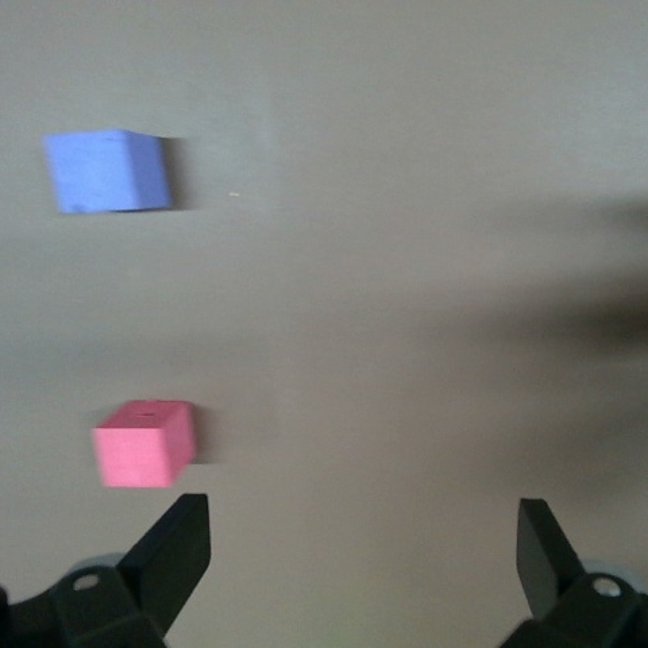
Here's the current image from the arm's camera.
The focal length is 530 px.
Question: Spatially speaking, is the pinkish-red cube @ (145, 442) on the right-hand side of the gripper?
Answer: no

Question: If the purple-blue cube @ (103, 169) marks the destination, how far should the pinkish-red cube @ (145, 442) travel left/right, up/down and forward/back as the camera sees it? No need to be exact.
Answer: left by 1 mm, up by 222 mm, back by 64 mm

